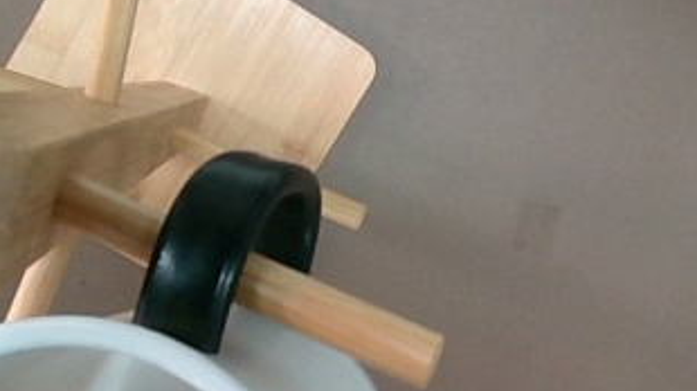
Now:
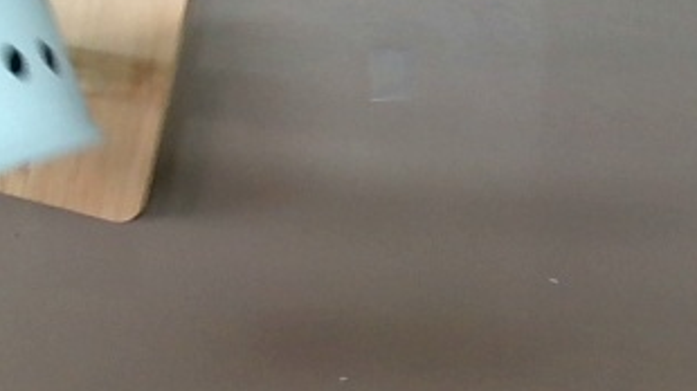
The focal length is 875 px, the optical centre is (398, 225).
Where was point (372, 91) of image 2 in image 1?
[515, 238]
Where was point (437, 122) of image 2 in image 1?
[567, 287]
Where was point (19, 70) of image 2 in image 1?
moved
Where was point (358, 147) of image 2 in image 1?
[483, 290]
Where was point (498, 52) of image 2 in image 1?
[645, 237]
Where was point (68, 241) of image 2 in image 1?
hidden
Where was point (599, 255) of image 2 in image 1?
out of view
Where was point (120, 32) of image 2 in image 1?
[281, 103]
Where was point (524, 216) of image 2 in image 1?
out of view
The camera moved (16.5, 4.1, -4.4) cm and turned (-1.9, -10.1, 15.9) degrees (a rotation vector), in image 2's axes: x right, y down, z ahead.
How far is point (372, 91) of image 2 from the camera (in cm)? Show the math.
In image 1: (515, 238)
Lens distortion: small
Without the rotation = (515, 238) rotated by (1.9, 10.1, -15.9) degrees = (671, 153)
Parallax in x = 671 - 372 = 299 px
Pixels from centre = 671 - 398 = 273 px
Depth = (focal length * move right - pixels from centre * move ahead) / parallax = (875 * 16.5 - 273 * (-4.4)) / 299 = (14437.5 - (-1201.2)) / 299 = 15638.7 / 299 = 52.3 cm
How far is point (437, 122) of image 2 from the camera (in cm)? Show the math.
In image 1: (567, 287)
Lens distortion: small
Without the rotation = (567, 287) rotated by (1.9, 10.1, -15.9) degrees = (739, 187)
Parallax in x = 739 - 437 = 302 px
Pixels from centre = 739 - 398 = 341 px
Depth = (focal length * move right - pixels from centre * move ahead) / parallax = (875 * 16.5 - 341 * (-4.4)) / 302 = (14437.5 - (-1500.4)) / 302 = 15937.9 / 302 = 52.8 cm
